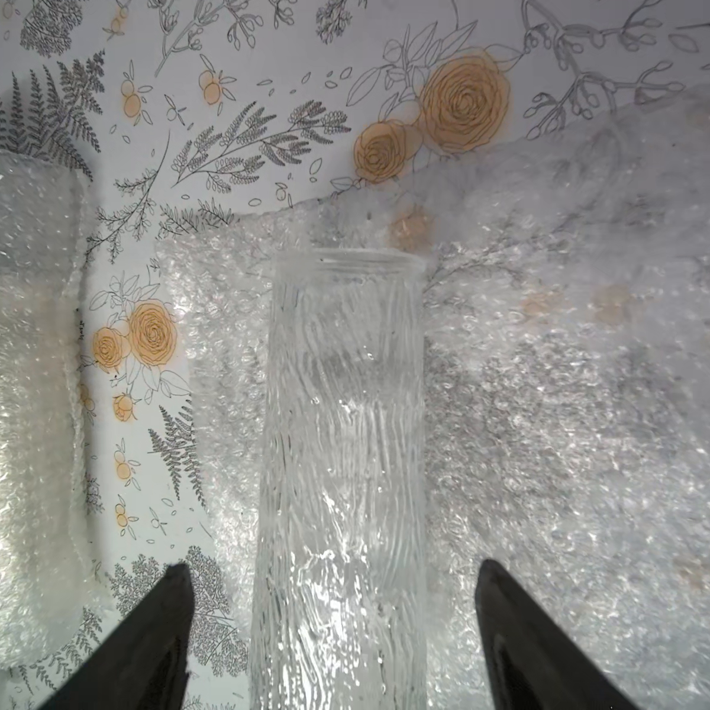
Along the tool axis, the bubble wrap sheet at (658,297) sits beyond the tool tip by 9.8 centimeters.
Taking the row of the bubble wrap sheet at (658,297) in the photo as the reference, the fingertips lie below it.
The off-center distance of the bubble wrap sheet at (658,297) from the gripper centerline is 13.6 centimeters to the right.
